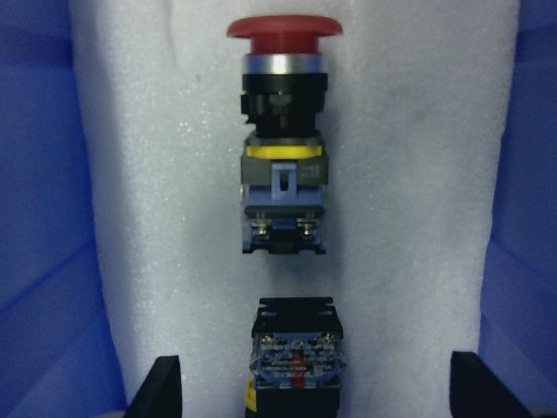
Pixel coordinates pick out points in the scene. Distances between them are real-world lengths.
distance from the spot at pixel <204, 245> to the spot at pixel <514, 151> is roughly 0.127 m
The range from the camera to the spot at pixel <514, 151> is 0.166 m.
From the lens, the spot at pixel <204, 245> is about 0.184 m away.
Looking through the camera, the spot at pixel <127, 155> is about 0.176 m away.
